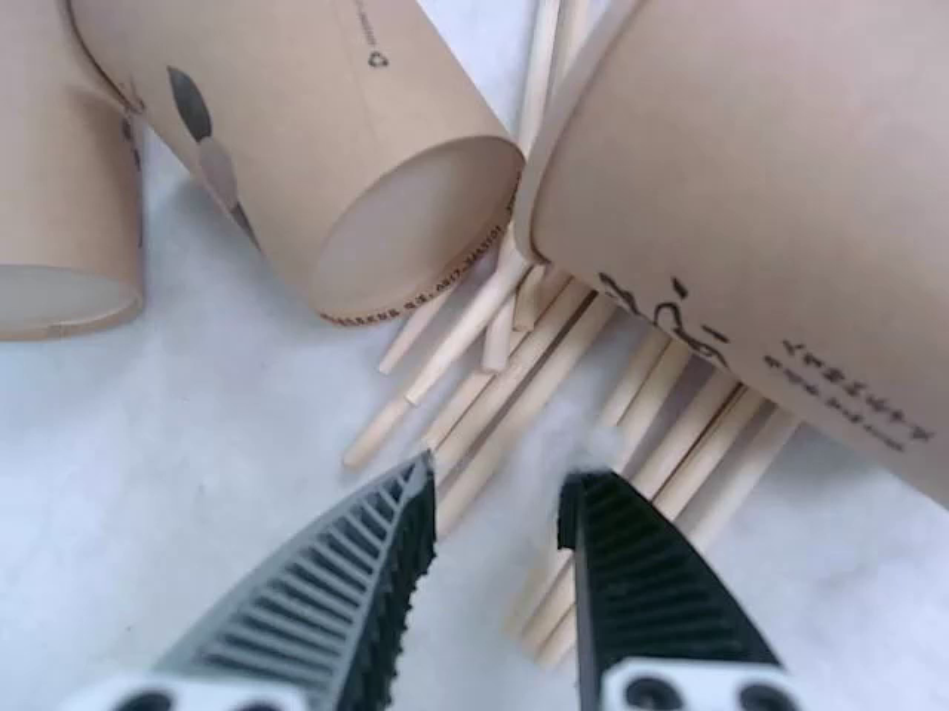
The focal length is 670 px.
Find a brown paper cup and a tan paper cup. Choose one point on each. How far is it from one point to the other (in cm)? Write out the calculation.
Brown paper cup: pixel (70, 274), depth ≈ 15.1 cm
Tan paper cup: pixel (736, 171), depth ≈ 8.4 cm
Gap across the image ≈ 12.4 cm
Depth gap = 15.1 - 8.4 = 6.7 cm
Distance = √(gap across the image² + depth gap²) = √(12.4² + 6.7²) = 14.1 cm
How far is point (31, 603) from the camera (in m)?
0.167
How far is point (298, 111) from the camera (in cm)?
11.5
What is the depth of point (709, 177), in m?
0.085
